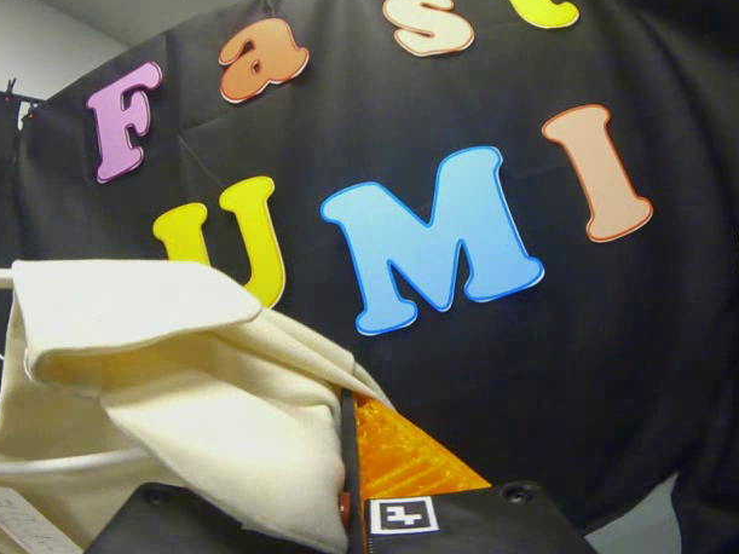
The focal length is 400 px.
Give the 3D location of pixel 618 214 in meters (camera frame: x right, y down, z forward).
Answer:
(0.499, -0.118, 0.644)

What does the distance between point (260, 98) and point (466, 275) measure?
1.908ft

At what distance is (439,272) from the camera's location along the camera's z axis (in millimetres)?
683

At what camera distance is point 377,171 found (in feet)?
2.249

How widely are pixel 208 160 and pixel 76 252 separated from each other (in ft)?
1.465

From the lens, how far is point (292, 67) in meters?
0.689

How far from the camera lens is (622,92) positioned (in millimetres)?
617

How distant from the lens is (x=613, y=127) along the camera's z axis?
62.8 cm

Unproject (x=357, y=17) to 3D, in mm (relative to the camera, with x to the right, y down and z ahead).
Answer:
(-14, -633, 662)

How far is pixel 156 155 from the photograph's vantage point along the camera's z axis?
74.3 centimetres

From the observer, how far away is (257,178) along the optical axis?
0.719 meters

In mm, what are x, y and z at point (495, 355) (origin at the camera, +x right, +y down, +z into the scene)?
(237, 172, 692)

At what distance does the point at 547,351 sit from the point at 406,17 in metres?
0.834

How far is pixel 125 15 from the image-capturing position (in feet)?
4.948

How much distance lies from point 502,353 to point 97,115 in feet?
3.792

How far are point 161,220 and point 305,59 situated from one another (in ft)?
1.671

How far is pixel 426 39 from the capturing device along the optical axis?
653 millimetres

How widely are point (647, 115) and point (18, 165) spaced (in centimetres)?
163.6
